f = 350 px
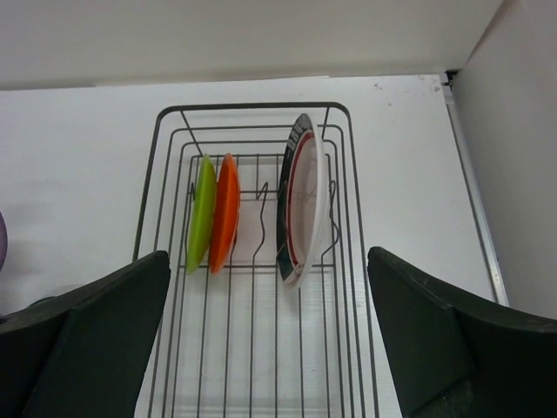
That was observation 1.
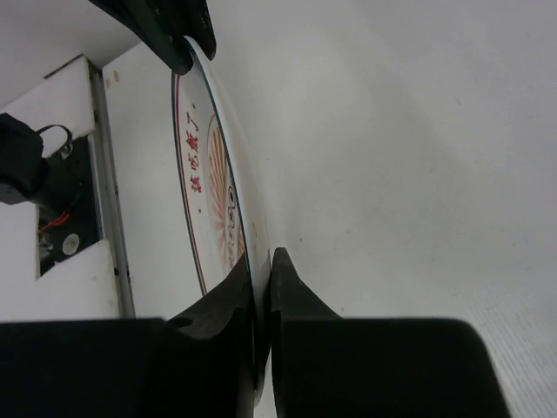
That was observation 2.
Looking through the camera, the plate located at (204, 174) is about 204 millimetres away.
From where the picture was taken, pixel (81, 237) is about 467 millimetres away.
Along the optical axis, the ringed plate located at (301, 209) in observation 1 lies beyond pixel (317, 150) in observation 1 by 116 millimetres.
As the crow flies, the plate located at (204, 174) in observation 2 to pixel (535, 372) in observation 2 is 280 millimetres.
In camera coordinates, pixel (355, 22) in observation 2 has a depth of 437 millimetres.
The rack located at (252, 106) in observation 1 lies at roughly 444 millimetres from the camera.
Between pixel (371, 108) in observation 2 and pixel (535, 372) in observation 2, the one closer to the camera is pixel (535, 372) in observation 2.
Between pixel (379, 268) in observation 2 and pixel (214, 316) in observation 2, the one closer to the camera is pixel (214, 316) in observation 2.
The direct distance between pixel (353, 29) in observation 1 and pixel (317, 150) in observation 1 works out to 310 millimetres.
